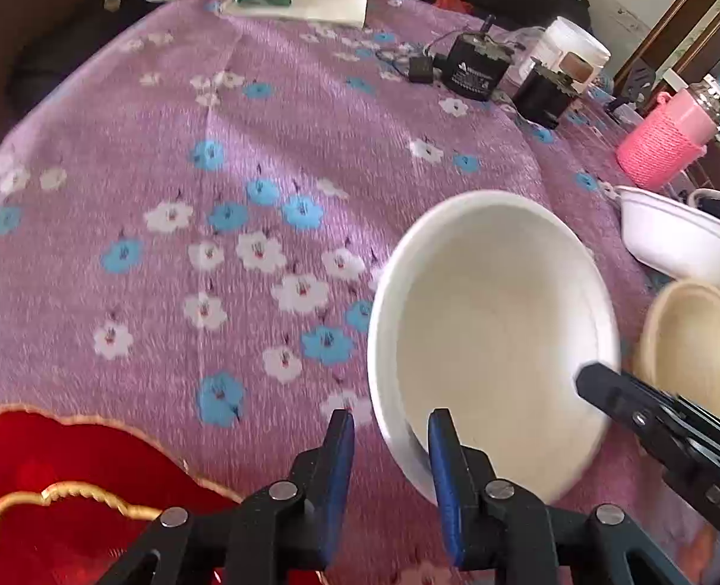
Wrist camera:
The distance between the lens and the point at (352,401) is 6 inches.
Looking at the point at (386,371) and the point at (463,432), the camera sits closer to the point at (386,371).
Going straight from the point at (386,371) to the point at (352,401) covers 2 inches.
Along the camera's viewing axis, the point at (267,57) is 11 inches out.
Between the point at (281,105) and the point at (98,299), the more distant from the lens is the point at (281,105).
